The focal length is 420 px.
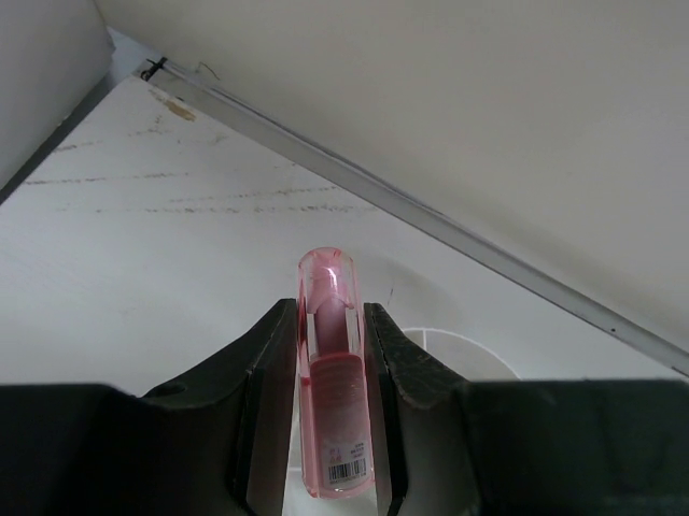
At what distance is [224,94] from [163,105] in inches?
2.24

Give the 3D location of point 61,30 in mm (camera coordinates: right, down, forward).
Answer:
(-238, -195, 347)

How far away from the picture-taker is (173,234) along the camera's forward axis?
0.330 metres

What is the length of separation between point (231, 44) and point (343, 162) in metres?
0.134

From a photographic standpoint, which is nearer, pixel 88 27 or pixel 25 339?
pixel 25 339

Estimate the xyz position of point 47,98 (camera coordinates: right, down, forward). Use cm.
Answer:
(-26.1, -14.4, 36.3)

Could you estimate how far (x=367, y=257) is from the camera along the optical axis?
35.3cm

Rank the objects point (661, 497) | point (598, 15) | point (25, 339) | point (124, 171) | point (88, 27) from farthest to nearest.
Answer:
point (88, 27) > point (124, 171) > point (25, 339) > point (598, 15) > point (661, 497)

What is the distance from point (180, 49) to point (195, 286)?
0.699 feet

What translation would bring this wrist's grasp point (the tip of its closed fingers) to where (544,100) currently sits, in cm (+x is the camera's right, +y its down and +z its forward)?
(12.2, -11.3, 9.7)

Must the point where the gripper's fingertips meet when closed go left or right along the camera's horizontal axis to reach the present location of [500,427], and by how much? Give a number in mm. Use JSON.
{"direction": "right", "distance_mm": 17}

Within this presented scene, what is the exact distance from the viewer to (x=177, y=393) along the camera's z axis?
69mm

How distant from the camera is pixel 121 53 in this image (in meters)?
0.400

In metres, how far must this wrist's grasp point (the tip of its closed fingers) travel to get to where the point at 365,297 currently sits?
0.193

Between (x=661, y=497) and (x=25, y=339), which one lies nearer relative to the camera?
(x=661, y=497)

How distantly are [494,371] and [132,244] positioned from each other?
274 mm

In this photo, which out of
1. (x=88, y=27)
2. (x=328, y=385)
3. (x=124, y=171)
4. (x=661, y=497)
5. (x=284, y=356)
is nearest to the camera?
(x=661, y=497)

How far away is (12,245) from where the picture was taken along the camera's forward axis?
30.8 cm

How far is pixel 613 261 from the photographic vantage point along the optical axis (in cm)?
34.0

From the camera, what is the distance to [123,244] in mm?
321

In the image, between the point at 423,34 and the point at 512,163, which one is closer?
the point at 423,34

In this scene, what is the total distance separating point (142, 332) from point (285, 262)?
0.117 meters

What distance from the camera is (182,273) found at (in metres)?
0.322

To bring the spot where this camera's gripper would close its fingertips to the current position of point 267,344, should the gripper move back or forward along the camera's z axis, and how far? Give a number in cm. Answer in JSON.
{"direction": "back", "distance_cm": 4.9}

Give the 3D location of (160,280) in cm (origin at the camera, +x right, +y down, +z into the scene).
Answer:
(-14.1, 1.2, 31.8)

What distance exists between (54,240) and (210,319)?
0.434 feet

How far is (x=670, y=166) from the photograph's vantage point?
0.243 m
